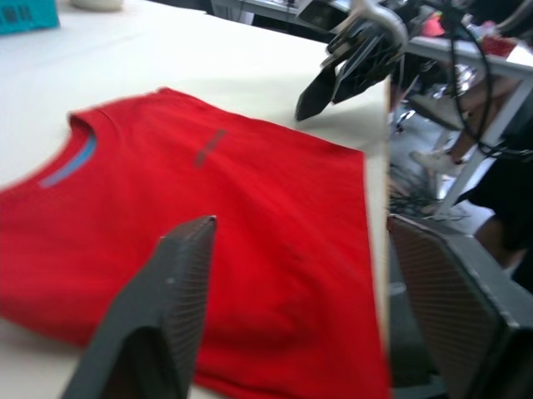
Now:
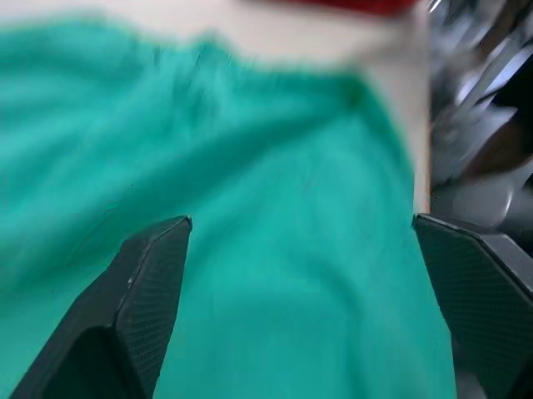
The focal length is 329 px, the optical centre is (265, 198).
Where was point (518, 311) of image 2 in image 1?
on the gripper
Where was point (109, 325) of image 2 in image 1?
on the gripper
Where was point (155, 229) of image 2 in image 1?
on the gripper
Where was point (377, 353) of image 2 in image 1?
out of view
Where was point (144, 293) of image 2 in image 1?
on the gripper
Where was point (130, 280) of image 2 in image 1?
on the gripper
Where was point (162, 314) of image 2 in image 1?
on the gripper
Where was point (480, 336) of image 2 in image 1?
on the gripper
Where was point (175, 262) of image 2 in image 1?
on the gripper
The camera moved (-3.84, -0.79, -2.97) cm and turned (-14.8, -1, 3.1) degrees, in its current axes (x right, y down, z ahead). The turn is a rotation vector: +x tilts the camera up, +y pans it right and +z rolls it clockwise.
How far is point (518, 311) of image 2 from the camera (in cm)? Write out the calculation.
In image 1: it moves with the camera, so can't triangulate
Estimated depth ≈ 6.0 cm
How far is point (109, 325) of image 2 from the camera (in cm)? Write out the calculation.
In image 1: it moves with the camera, so can't triangulate
Estimated depth ≈ 5.4 cm
